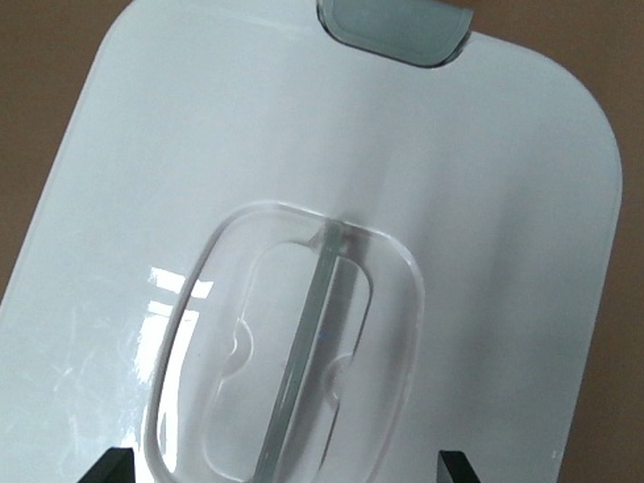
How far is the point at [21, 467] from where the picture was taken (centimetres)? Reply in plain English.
From the lens, the point at [21, 467] is about 23.5 centimetres away.
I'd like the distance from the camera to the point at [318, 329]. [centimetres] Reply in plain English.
Relative to the camera, the point at [318, 329] sits at a depth of 24.8 centimetres.
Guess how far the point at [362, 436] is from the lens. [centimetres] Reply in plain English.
The estimated depth of the point at [362, 436] from the camera is 24.1 centimetres.
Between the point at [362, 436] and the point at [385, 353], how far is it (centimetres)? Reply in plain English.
The segment joining the point at [385, 353] and the point at [362, 436] has a length of 4.1 centimetres.
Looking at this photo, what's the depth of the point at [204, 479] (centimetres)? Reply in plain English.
The point at [204, 479] has a depth from the camera of 24.0 centimetres.
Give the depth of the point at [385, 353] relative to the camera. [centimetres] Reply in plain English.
In this image, the depth of the point at [385, 353] is roughly 24.8 centimetres.
